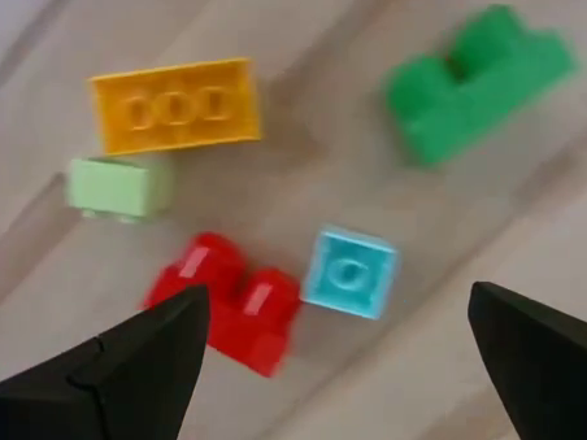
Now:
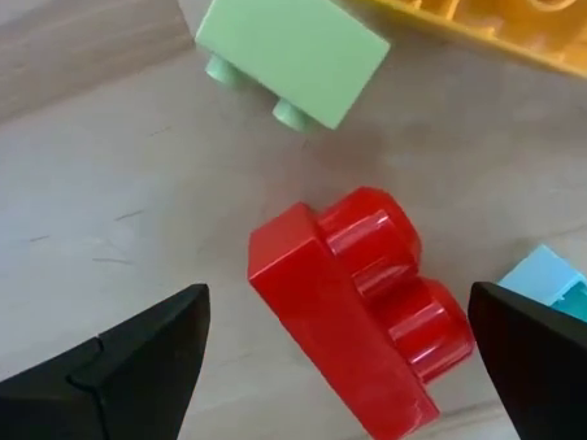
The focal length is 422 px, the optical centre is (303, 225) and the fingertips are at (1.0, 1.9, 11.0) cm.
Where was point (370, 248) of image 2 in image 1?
[206, 268]
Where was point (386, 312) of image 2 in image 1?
[238, 300]
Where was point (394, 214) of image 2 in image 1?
[213, 244]
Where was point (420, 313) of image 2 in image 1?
[257, 293]
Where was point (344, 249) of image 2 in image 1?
[192, 274]
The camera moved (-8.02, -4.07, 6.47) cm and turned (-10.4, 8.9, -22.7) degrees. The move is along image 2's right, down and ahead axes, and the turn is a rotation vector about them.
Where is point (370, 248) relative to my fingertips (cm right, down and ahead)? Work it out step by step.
Same point in image 1: (206, 268)
Lens distortion: small
Without the rotation = (206, 268) rotated by (10.4, -8.9, 22.7) degrees = (140, 137)
Parallax in x = 140 - 370 = -230 px
Pixels from centre = 140 - 303 = -163 px
Depth = (focal length × move right - pixels from centre × move ahead) / parallax = (422 × (-8.02) - (-163) × 6.47) / (-230) = (-3384.44 - (-1054.61)) / (-230) = -2329.83 / (-230) = 10.1 cm
Right of the camera = (x - centre x) × depth / focal length = (370 - 303) × 10.1 / 422 = 1.6 cm
Down from the camera = (y - centre y) × depth / focal length = (248 - 225) × 10.1 / 422 = 0.6 cm
From the fingertips = (right, down, depth) - fingertips = (1.6, 0.6, 10.1) - (1.0, 1.9, 11.0) = (0.6, -1.3, -0.9) cm
Between the fingers? maybe
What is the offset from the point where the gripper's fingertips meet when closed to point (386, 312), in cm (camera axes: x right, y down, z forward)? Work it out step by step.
Same point in image 1: (238, 300)
Lens distortion: small
Without the rotation = (238, 300) rotated by (10.4, -8.9, 22.7) degrees = (161, 181)
Parallax in x = 161 - 386 = -225 px
Pixels from centre = 161 - 303 = -142 px
Depth = (focal length × move right - pixels from centre × move ahead) / parallax = (422 × (-8.02) - (-142) × 6.47) / (-225) = (-3384.44 - (-918.74)) / (-225) = -2465.7 / (-225) = 11.0 cm
Right of the camera = (x - centre x) × depth / focal length = (386 - 303) × 11.0 / 422 = 2.2 cm
Down from the camera = (y - centre y) × depth / focal length = (312 - 225) × 11.0 / 422 = 2.3 cm
From the fingertips = (right, down, depth) - fingertips = (2.2, 2.3, 11.0) - (1.0, 1.9, 11.0) = (1.2, 0.4, 0.0) cm
Between the fingers? yes
